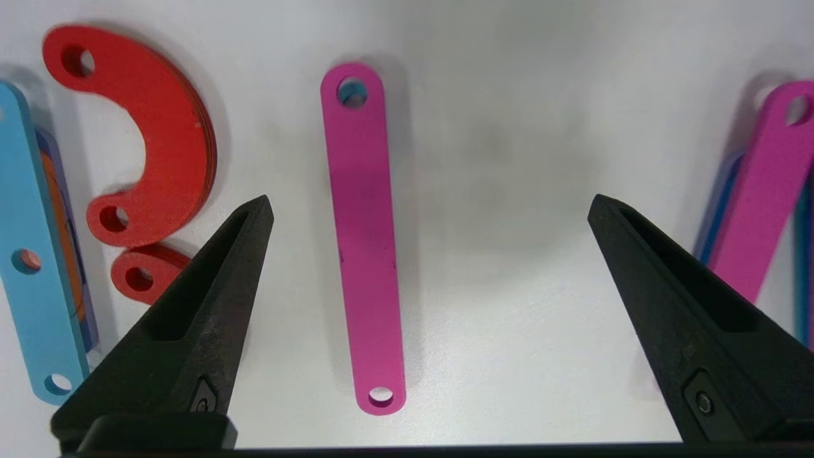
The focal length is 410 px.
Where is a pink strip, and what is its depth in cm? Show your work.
Location: (365, 236)
Opposite edges: (337, 241), (395, 236)
Size in pixels = sqrt((395 - 337)^2 + (241 - 236)^2) = 58 px
True size: about 2.0 cm
Distance from the camera = focal length * true size / size in pixels = 410 * 2.0 / 58 = 14.1 cm
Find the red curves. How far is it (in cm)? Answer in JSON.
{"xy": [162, 146], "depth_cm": 13.3}
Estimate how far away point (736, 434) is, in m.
0.07
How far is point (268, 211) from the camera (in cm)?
12.1
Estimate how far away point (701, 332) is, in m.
0.07
